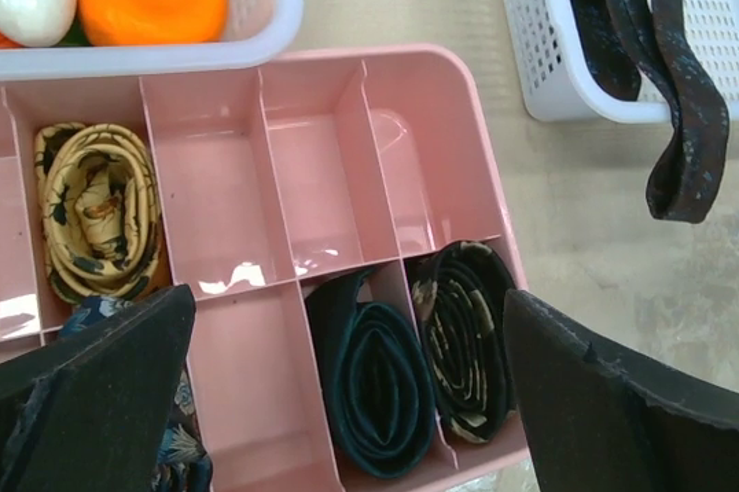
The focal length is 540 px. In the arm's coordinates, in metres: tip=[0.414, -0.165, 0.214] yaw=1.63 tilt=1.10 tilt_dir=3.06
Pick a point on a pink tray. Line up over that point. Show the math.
Pink tray: pixel (309, 165)
Where the gripper would land: (268, 323)
Gap right in the image ≈ 0.021 m
Gap up in the image ≈ 0.104 m
Image right, in the arm's axes = (cos(yaw), sin(yaw)) = (cos(1.63), sin(1.63)) = (-0.059, 0.998)
Image up, in the arm's axes = (-sin(yaw), cos(yaw)) = (-0.998, -0.059)
Move = gap right · image right + gap up · image up = 0.021 · (-0.059, 0.998) + 0.104 · (-0.998, -0.059) = (-0.105, 0.015) m
Goal = tip + move = (0.414, -0.165) + (-0.105, 0.015) = (0.309, -0.150) m
Distance to move = √((-0.105)² + 0.015²) = 0.106 m
Lined up to begin with (within 0.02 m)? 0.106 ≥ 0.02, so no
